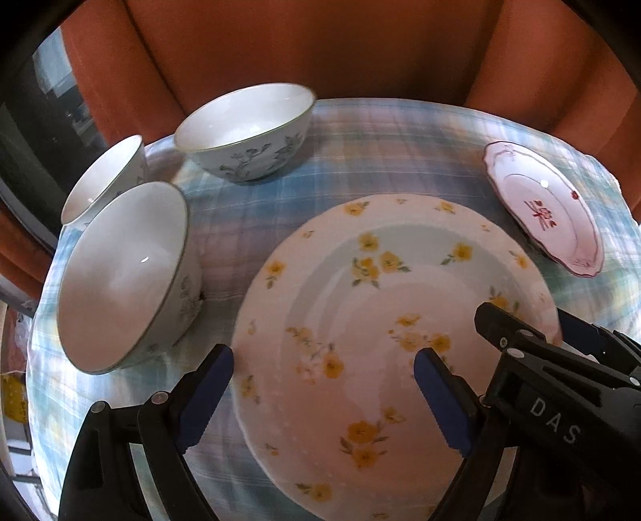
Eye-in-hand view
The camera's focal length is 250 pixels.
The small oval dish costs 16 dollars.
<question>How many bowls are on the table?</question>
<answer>Three bowls</answer>
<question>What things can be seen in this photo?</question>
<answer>There are some bowls, a large floral plate, a small oval dish, a checked tablecloth, an orange curtain and black gripper parts.</answer>
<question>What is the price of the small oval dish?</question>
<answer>The small oval dish costs 16 dollars.</answer>
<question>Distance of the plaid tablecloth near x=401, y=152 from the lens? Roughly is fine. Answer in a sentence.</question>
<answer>It's about 22 centimeters away.</answer>
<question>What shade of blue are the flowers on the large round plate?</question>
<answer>They're yellow, not blue.</answer>
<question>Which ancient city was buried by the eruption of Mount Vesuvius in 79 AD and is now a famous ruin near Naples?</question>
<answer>The city was Pompeii.</answer>
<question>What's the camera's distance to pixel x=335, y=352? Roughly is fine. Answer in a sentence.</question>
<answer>It's 13 centimeters away.</answer>
